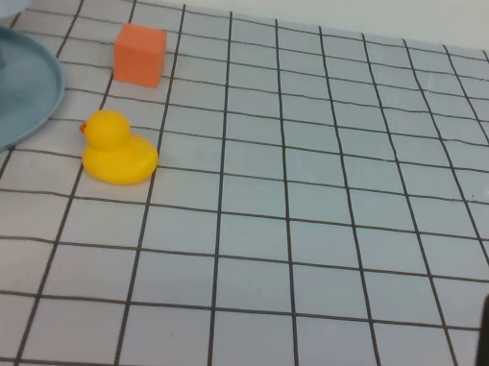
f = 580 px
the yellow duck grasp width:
4.9cm
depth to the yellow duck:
35.9cm
